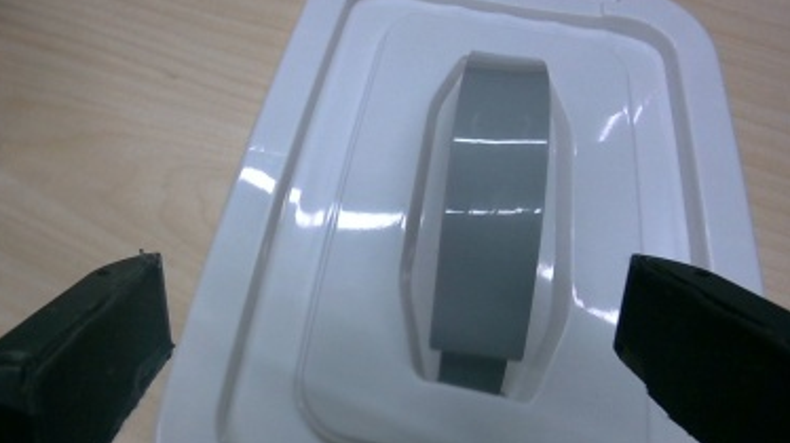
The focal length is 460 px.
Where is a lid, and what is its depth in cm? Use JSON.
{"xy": [315, 401], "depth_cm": 13.6}
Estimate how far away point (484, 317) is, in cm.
11.1
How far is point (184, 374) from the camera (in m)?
0.137
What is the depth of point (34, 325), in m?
0.060
